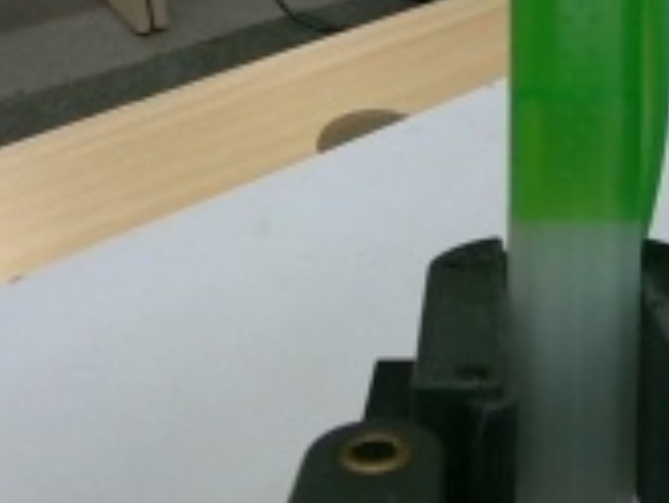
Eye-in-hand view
Query: How far into the scene is the spot at pixel (602, 200), counting from the camera in cm? A rough figure will do. Reply in plain English.
Result: Seen from the camera, the spot at pixel (602, 200) lies at a depth of 9cm.
Query: The spot at pixel (354, 152) — depth in cm? A rough figure will do. Reply in plain English.
Result: From the viewpoint of this photo, the spot at pixel (354, 152) is 34cm away.
Query: I need to know which is nearer the camera, the spot at pixel (143, 500) or the spot at pixel (391, 30). Reply in plain English.
Result: In the depth comparison of the spot at pixel (143, 500) and the spot at pixel (391, 30), the closer one is the spot at pixel (143, 500).
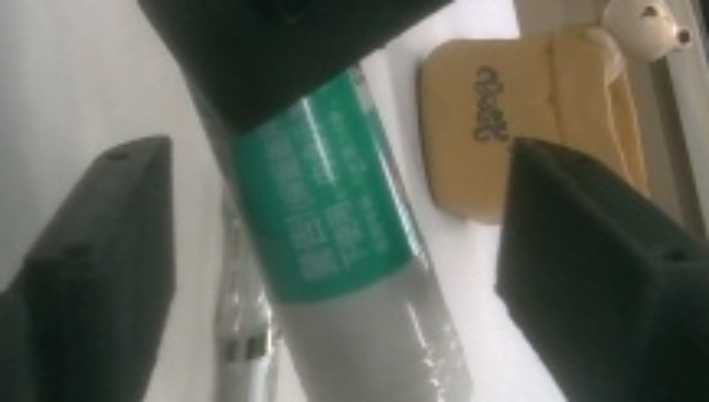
Query: How far into the scene is the spot at pixel (619, 168), counting from the camera in cm? A rough figure will do. Reply in plain English.
Result: Seen from the camera, the spot at pixel (619, 168) lies at a depth of 27cm.
Query: The spot at pixel (661, 282) — depth in cm? A rough figure will do. Reply in plain English.
Result: From the viewpoint of this photo, the spot at pixel (661, 282) is 7cm away.
Query: I need to know which is nearer the camera, the spot at pixel (413, 11) or the spot at pixel (37, 80). Reply in plain English.
Result: In the depth comparison of the spot at pixel (413, 11) and the spot at pixel (37, 80), the closer one is the spot at pixel (413, 11).
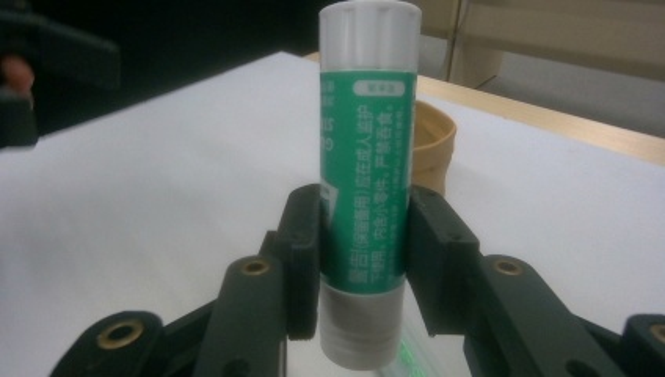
Query: How far into the scene is the spot at pixel (312, 96), counting from the camera in cm? A rough figure will do. Reply in plain English.
Result: Seen from the camera, the spot at pixel (312, 96) lies at a depth of 45cm.
Query: The spot at pixel (115, 256) — depth in cm? A rough figure will do. Reply in plain English.
Result: From the viewpoint of this photo, the spot at pixel (115, 256) is 25cm away.
Query: I need to know which is nearer the camera, the spot at pixel (298, 294) or the spot at pixel (99, 190). Reply in plain English.
Result: In the depth comparison of the spot at pixel (298, 294) and the spot at pixel (99, 190), the closer one is the spot at pixel (298, 294).
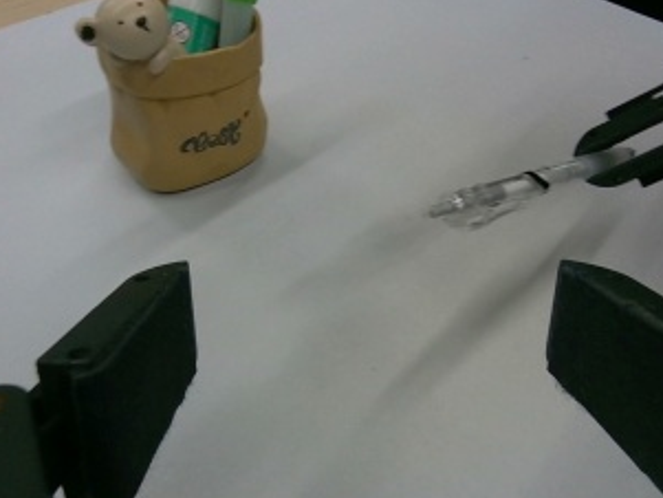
Query: How far into the scene is the spot at pixel (646, 439), counting from the camera in cm? A rough figure will do. Reply in plain English.
Result: Seen from the camera, the spot at pixel (646, 439) lies at a depth of 7cm.
Query: The spot at pixel (296, 42) — depth in cm? A rough figure will do. Reply in plain English.
Result: From the viewpoint of this photo, the spot at pixel (296, 42) is 37cm away.
Query: I need to know which is nearer the camera, the spot at pixel (613, 93) or the spot at pixel (364, 417). Reply in plain English.
Result: In the depth comparison of the spot at pixel (613, 93) and the spot at pixel (364, 417), the closer one is the spot at pixel (364, 417).
